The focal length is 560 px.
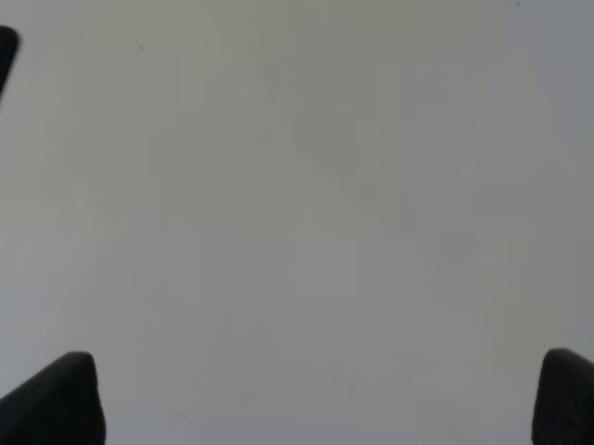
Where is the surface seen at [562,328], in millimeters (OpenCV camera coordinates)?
(179, 71, 388)

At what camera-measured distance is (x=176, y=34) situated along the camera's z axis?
1.571 feet

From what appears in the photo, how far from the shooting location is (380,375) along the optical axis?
372 millimetres

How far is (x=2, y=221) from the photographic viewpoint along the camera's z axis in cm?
41.0

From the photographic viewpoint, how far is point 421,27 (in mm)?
485

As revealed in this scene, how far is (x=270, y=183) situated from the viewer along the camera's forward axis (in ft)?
1.395

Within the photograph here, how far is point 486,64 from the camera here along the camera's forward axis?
472 millimetres

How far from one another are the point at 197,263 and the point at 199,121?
119 millimetres

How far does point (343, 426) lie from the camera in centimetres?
35.9

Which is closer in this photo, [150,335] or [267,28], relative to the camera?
[150,335]

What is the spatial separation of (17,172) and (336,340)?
0.874 ft

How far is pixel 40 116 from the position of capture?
1.457ft

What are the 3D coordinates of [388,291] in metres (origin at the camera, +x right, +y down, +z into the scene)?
(0.062, 0.047, 0.392)

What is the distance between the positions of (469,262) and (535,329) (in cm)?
6.1

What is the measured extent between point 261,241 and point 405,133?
0.473ft

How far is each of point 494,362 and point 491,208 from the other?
0.112m

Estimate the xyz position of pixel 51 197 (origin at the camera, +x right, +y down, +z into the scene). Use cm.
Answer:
(-18.1, -2.0, 41.8)

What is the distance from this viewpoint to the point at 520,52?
477mm

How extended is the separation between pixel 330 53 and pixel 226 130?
112 millimetres
